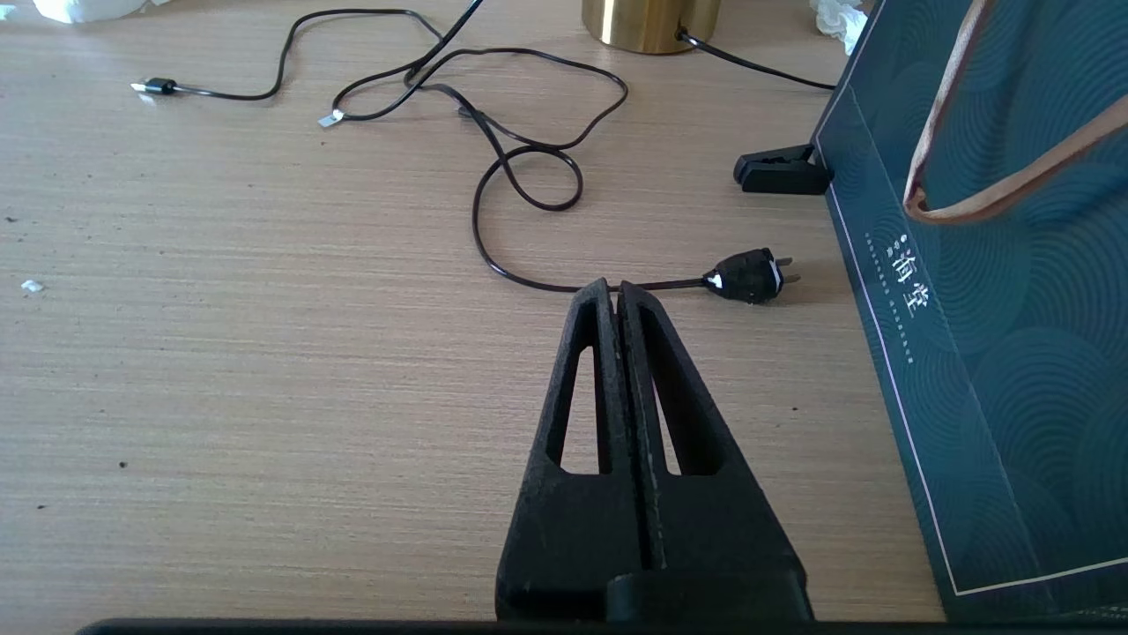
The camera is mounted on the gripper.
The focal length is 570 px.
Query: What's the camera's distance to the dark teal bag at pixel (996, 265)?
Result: ~25.8 centimetres
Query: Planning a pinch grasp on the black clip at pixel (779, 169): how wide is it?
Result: ~3.4 centimetres
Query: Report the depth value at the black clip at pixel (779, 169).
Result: ~42.0 centimetres
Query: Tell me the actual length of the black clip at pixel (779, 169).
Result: ~7.1 centimetres
